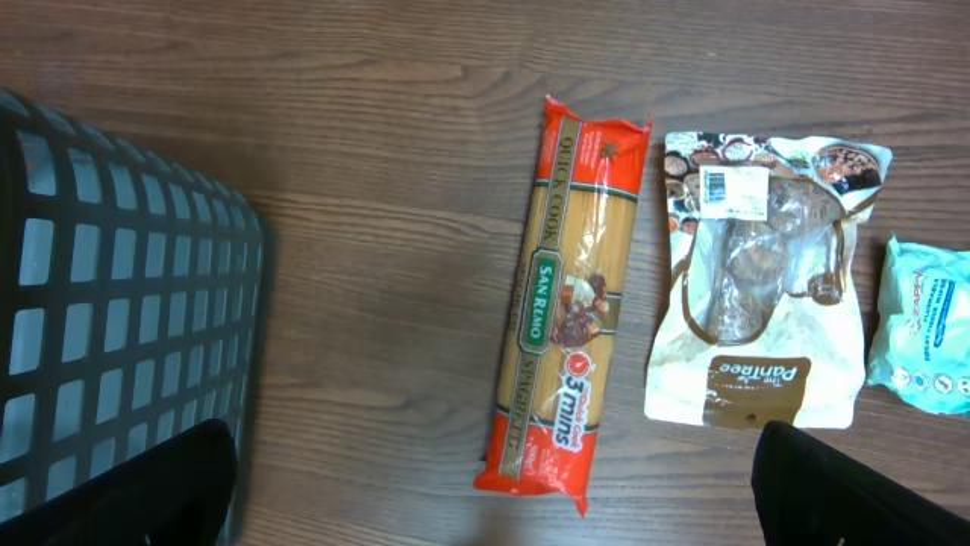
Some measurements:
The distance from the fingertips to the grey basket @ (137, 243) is 23.8 cm.
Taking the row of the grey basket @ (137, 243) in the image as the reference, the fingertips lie below it.
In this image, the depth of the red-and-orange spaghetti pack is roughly 36.8 cm.
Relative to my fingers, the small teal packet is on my right.
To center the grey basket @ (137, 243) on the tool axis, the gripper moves 17.7 cm to the left and 2.2 cm down.
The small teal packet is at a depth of 35.5 cm.
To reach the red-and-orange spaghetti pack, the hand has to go right.
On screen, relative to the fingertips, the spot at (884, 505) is lower.
